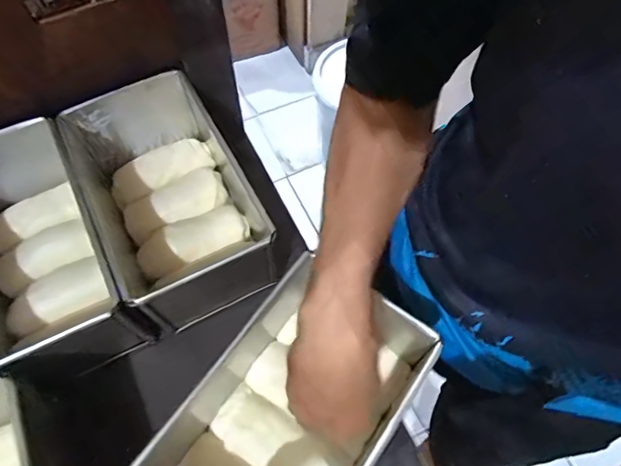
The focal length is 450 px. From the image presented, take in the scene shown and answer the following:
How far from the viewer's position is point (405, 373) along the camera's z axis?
1.582 ft

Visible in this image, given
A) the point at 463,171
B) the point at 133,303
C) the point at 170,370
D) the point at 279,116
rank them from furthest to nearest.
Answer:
the point at 279,116 > the point at 170,370 > the point at 133,303 > the point at 463,171

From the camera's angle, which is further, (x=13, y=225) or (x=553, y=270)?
(x=13, y=225)

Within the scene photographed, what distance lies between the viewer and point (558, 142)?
280 millimetres

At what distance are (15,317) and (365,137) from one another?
1.440 ft

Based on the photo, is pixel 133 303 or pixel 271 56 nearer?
pixel 133 303

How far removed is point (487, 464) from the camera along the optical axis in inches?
26.40

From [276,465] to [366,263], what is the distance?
0.244 metres

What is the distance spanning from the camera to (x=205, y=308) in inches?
21.15

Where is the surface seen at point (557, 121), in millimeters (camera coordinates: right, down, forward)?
(150, -68, 275)

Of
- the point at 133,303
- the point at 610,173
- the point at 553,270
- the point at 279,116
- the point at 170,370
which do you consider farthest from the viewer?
the point at 279,116

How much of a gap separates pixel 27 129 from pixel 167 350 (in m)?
0.293

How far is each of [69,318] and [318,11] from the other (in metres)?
1.381

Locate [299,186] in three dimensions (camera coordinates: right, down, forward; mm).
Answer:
(-38, -152, 1488)

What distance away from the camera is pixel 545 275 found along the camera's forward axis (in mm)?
314

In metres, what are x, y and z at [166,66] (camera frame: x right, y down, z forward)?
(-0.164, -0.190, 0.514)

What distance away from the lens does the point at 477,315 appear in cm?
37.3

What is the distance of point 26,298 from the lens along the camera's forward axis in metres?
0.513

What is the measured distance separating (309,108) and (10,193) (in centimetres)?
120.6

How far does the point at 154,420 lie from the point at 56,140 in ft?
1.091

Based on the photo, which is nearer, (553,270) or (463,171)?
(553,270)

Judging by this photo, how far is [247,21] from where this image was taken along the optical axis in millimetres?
1557

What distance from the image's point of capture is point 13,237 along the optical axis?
1.792 feet
